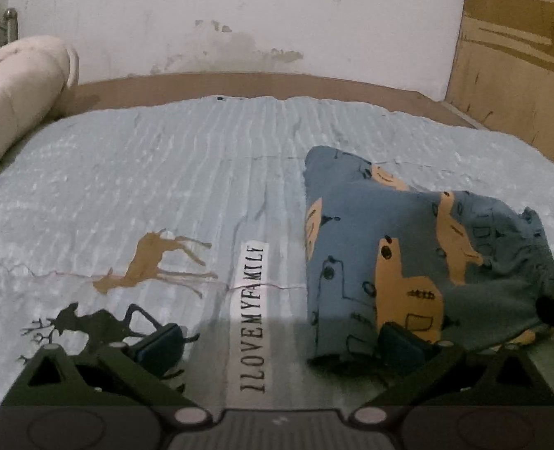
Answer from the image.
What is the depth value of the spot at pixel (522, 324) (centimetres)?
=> From the lens, the spot at pixel (522, 324) is about 14.1 centimetres away.
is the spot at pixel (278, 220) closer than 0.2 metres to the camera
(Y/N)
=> N
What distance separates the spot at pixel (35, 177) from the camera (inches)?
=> From where the picture was taken, the spot at pixel (35, 177) is about 13.1 inches away.
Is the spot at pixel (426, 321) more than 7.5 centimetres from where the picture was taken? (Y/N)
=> Y
